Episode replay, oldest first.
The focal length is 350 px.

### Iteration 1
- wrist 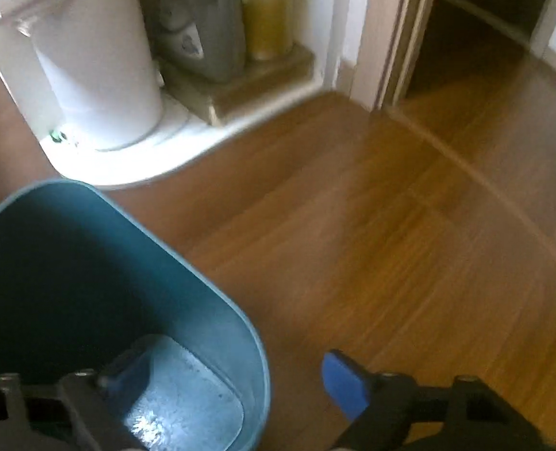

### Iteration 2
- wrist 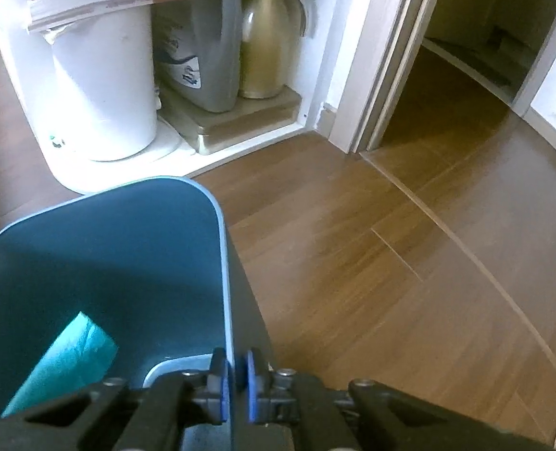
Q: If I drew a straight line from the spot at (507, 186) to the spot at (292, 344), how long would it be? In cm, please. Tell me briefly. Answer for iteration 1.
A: Roughly 53.2 cm.
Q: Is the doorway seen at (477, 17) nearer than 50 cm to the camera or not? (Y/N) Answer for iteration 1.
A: N
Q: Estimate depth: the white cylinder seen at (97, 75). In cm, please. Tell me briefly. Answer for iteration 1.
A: It's about 44.8 cm away.
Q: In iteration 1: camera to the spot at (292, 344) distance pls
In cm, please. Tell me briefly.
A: About 42.1 cm from the camera.
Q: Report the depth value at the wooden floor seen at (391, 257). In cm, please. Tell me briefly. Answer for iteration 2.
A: Maybe 61.4 cm.
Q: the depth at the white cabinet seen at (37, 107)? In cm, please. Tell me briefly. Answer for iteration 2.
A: Around 55.2 cm.
